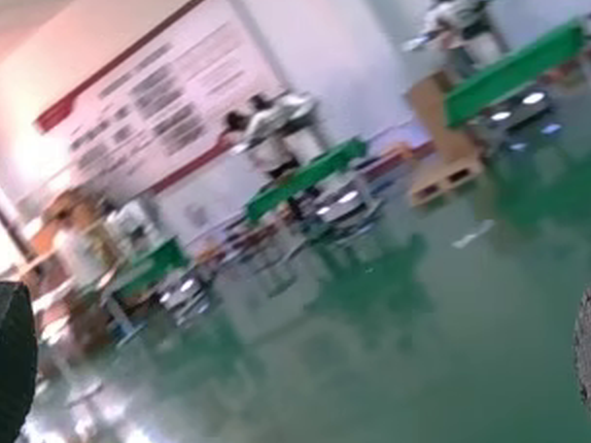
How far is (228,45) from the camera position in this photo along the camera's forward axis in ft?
20.989

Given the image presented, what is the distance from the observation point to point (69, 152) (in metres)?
6.914

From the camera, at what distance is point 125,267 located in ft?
21.060

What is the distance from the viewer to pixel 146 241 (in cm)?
639.7

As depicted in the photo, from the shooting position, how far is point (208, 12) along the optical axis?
639.0 cm

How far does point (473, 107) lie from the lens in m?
4.952

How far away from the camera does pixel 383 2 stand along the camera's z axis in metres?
6.008

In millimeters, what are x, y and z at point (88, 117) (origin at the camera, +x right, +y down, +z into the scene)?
(-1677, -835, 6806)

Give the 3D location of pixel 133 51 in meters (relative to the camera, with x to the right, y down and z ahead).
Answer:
(-1.267, -1.314, 6.582)

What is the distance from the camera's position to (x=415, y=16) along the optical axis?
19.569 ft

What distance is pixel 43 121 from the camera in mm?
6904
